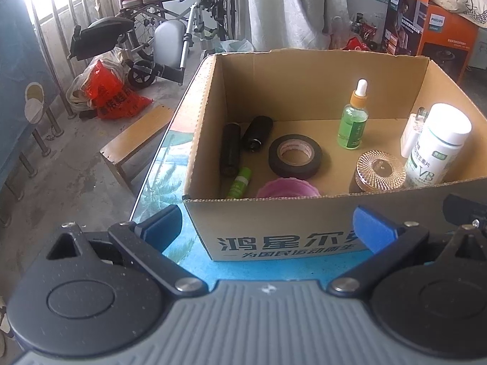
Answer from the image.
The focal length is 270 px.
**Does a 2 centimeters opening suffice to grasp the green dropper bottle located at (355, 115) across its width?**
No.

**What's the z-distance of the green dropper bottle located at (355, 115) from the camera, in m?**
0.325 meters.

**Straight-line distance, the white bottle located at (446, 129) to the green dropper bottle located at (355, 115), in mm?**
122 millimeters.

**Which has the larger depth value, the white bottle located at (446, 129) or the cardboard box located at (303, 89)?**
The cardboard box.

